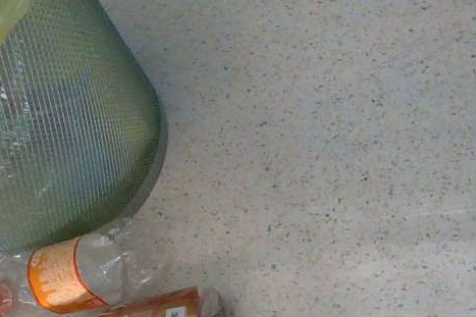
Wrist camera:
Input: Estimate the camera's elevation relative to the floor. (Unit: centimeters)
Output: The camera is at 30.7 centimeters.
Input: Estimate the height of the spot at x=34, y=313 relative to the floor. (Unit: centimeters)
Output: It's 0.0 centimeters up.
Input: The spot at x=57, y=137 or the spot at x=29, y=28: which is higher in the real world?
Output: The spot at x=29, y=28 is higher.
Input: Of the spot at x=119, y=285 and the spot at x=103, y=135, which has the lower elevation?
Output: The spot at x=119, y=285 is lower.
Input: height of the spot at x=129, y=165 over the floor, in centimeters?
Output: Its height is 5.1 centimeters.
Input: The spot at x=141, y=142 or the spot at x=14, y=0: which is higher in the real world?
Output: It's the spot at x=14, y=0.
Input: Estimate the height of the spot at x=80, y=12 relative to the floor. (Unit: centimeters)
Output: It's 15.1 centimeters up.
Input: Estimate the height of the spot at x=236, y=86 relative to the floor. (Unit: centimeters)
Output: It's 0.0 centimeters up.
